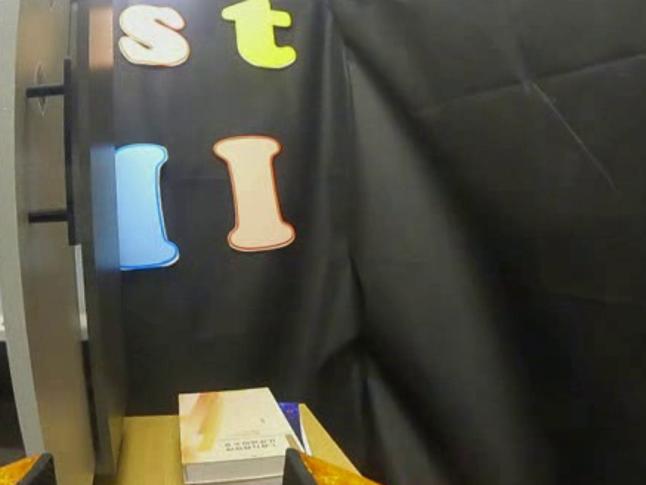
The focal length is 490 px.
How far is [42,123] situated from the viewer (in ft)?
0.986

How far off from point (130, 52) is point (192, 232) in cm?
51.6

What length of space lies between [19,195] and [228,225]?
2.610 feet

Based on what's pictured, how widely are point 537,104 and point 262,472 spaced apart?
0.795 metres

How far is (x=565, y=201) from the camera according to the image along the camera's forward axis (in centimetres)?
69.3

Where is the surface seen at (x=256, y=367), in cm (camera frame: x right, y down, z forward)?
(-14.8, 33.8, 107.7)

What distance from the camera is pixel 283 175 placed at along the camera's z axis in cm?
113.0

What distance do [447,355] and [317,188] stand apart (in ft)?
1.819

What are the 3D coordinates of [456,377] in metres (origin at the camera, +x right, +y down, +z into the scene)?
(0.288, 0.299, 0.901)

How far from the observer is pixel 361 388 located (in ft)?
3.778

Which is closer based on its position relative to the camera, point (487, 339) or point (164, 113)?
point (487, 339)

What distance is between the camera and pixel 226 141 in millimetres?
1059

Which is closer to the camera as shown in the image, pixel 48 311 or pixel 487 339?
pixel 48 311

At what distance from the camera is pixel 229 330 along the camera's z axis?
103.7cm

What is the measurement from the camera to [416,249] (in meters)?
1.019

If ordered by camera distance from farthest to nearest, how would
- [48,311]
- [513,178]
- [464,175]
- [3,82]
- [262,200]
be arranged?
[262,200]
[464,175]
[513,178]
[48,311]
[3,82]

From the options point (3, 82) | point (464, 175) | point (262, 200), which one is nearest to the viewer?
point (3, 82)

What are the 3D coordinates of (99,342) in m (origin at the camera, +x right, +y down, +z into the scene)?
(-0.250, 0.132, 0.478)

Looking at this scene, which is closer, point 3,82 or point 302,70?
point 3,82

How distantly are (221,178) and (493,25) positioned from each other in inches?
27.72

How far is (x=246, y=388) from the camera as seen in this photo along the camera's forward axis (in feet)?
3.488

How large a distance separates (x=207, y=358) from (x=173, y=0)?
104.1 cm

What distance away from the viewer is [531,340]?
0.757 metres
